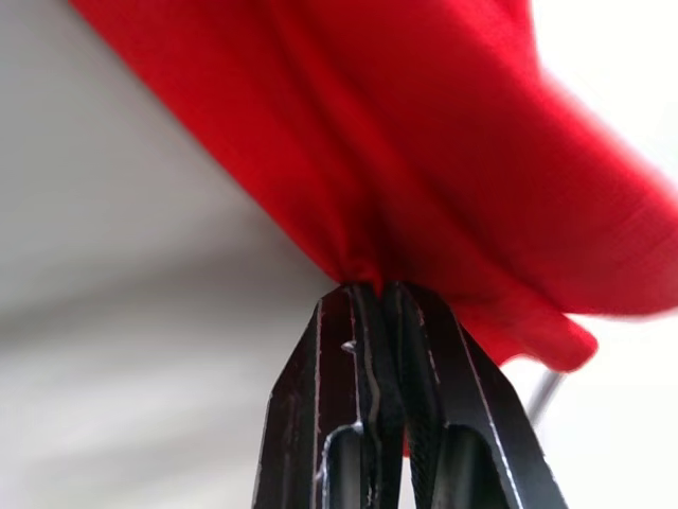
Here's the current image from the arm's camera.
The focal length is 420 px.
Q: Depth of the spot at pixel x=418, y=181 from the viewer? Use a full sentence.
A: The spot at pixel x=418, y=181 appears at a camera distance of 7.9 cm.
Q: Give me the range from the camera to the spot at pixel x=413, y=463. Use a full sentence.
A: The distance between the lens and the spot at pixel x=413, y=463 is 6.8 cm.
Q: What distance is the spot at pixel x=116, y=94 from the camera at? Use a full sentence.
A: The spot at pixel x=116, y=94 appears at a camera distance of 6.7 cm.
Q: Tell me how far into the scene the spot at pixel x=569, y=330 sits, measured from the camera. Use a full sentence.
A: The spot at pixel x=569, y=330 has a depth from the camera of 8.9 cm.
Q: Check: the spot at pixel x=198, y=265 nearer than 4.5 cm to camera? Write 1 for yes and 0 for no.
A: 0
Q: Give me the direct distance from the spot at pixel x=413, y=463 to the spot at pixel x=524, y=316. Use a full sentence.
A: The spot at pixel x=524, y=316 lies at a distance from the spot at pixel x=413, y=463 of about 4.0 cm.
